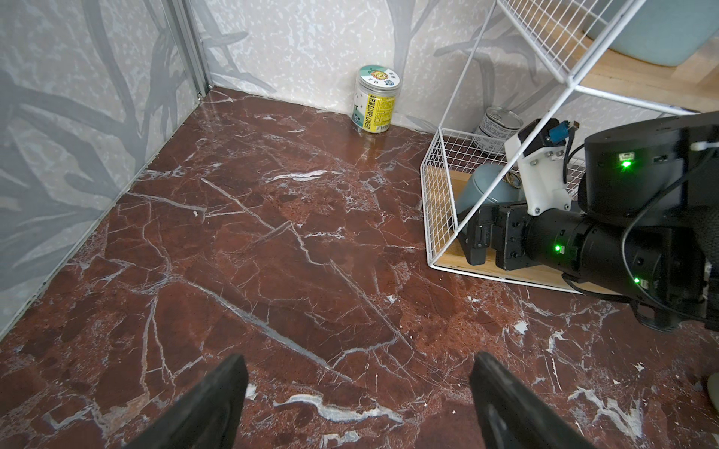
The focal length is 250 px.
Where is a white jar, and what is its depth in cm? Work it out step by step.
Pixel: (378, 80)
Opposite edges: (354, 96), (394, 101)
Apparent size = √((394 − 354)² + (101 − 96)²) = 40 px
Physical size ≈ 7.5 cm
Depth = focal length × physical size / apparent size = 250 × 7.5 / 40 = 46.9 cm
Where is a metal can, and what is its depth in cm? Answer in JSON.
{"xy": [500, 124], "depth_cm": 48.8}
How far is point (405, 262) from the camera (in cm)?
35.1
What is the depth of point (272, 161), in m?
0.415
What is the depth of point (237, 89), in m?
0.537
